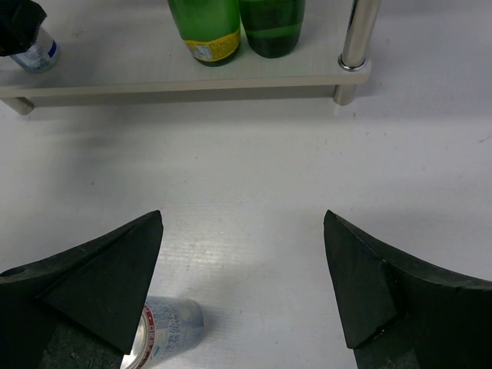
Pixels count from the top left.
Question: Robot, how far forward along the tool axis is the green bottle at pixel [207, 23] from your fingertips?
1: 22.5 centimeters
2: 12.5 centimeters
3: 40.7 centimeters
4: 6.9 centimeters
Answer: 1

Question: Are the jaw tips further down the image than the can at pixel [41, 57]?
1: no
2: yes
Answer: 2

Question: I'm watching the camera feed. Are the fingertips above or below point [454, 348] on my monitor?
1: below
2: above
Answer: 2

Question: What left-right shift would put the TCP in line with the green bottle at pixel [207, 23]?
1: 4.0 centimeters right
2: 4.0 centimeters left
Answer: 2

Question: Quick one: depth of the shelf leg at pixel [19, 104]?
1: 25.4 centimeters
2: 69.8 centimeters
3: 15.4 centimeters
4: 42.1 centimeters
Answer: 4

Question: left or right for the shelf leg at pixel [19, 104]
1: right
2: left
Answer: 2

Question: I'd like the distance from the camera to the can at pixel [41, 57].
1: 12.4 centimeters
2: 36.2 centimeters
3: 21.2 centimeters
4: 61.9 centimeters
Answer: 2

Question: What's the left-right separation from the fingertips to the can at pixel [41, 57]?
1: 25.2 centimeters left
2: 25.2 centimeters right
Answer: 1

